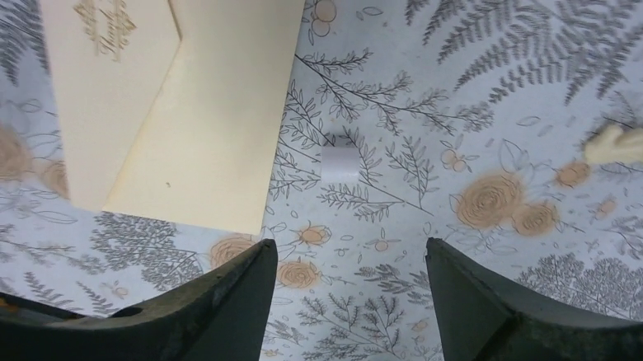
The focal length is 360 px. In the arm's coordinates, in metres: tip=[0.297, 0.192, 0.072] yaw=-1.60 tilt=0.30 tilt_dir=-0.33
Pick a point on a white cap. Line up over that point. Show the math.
White cap: at (338, 159)
Where the gripper would land: (341, 171)
Gap right in the picture ≈ -0.001 m
Gap up in the picture ≈ 0.005 m
Picture right, in the arm's axes = (cos(yaw), sin(yaw)) = (cos(-1.60), sin(-1.60)) = (-0.029, -1.000)
Picture up, in the arm's axes = (-sin(yaw), cos(yaw)) = (1.000, -0.029)
Move = gap right × picture right + gap up × picture up = -0.001 × (-0.029, -1.000) + 0.005 × (1.000, -0.029) = (0.005, 0.001) m
Goal = tip + move = (0.297, 0.192) + (0.005, 0.001) = (0.302, 0.193) m
Length of the move = √(0.005² + 0.001²) = 0.005 m
Already lined up (within 0.02 m)? 0.005 < 0.02, so yes
